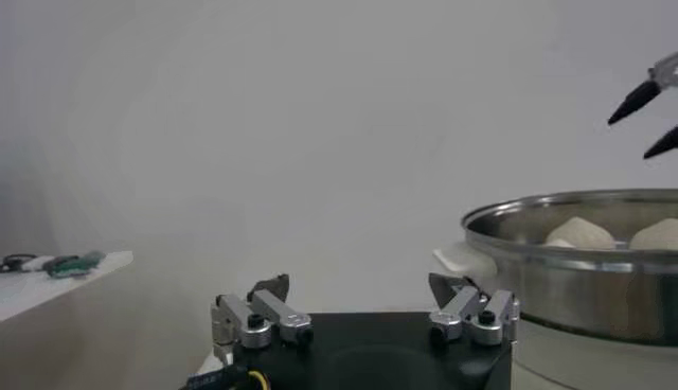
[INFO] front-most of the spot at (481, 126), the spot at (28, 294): The spot at (28, 294).
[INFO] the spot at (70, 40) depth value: 25.3 in.
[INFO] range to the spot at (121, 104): 25.7 in.
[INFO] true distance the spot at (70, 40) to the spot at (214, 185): 14.8 in.
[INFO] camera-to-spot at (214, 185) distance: 26.4 in.
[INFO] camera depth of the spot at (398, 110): 25.3 in.
